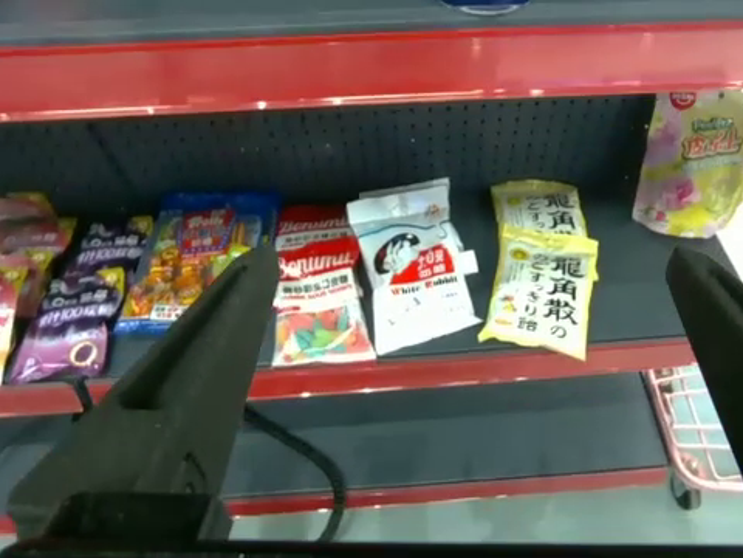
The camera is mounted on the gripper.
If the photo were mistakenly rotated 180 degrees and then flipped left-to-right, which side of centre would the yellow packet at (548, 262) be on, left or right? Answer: right
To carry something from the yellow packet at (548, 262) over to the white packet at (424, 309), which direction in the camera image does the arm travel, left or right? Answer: left
